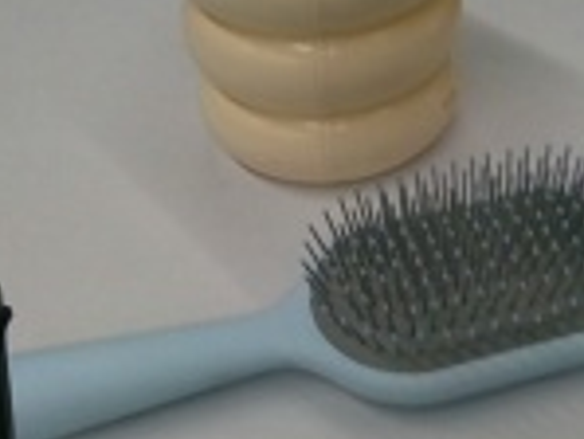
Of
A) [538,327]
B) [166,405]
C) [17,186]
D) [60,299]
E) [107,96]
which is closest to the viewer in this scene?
[538,327]

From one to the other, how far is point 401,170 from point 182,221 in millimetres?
85

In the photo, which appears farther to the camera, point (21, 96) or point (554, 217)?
point (21, 96)

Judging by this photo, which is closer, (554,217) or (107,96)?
(554,217)

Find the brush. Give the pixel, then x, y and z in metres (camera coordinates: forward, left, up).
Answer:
(433, 307), at (0.247, -0.042, -0.026)

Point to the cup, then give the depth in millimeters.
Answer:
(315, 1), 265 millimeters

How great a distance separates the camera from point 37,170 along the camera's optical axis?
0.351 meters

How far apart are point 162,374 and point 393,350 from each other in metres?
0.069

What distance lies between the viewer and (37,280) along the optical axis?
0.307 metres

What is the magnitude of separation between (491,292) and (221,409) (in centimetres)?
8.9

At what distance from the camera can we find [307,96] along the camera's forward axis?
29.1 centimetres

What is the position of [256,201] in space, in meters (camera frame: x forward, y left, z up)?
(0.324, 0.013, 0.006)

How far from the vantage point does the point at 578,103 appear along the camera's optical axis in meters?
0.343

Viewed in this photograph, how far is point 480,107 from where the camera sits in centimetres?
34.9

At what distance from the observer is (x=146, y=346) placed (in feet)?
0.843

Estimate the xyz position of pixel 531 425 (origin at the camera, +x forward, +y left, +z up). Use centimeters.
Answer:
(24.3, -7.0, -6.0)

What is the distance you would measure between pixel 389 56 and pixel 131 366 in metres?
0.130

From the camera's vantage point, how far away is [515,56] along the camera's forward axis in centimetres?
37.1

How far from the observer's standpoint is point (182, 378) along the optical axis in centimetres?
25.4
